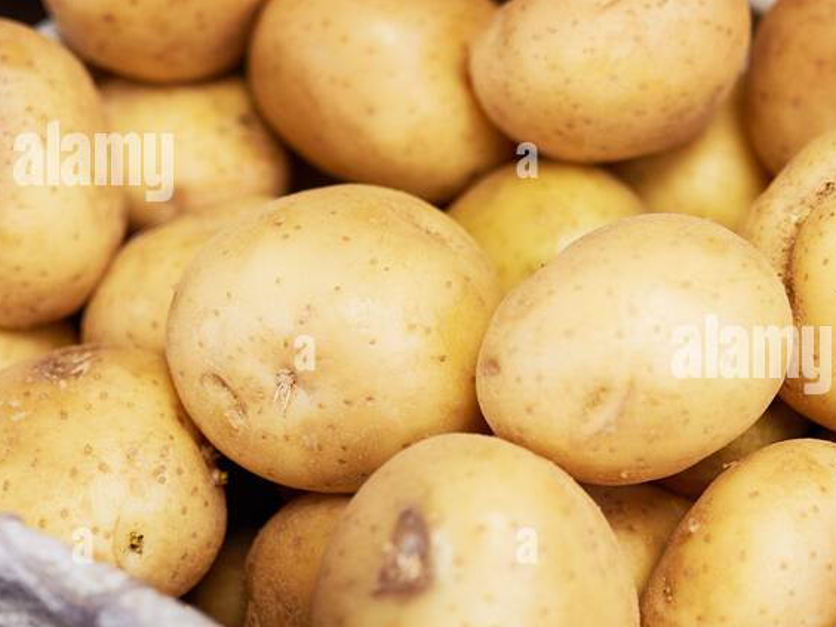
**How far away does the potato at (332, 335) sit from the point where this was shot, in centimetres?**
56.0

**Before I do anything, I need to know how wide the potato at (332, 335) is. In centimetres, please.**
8.5

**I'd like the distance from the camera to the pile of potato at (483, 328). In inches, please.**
23.1

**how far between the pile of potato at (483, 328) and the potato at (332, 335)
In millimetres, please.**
44

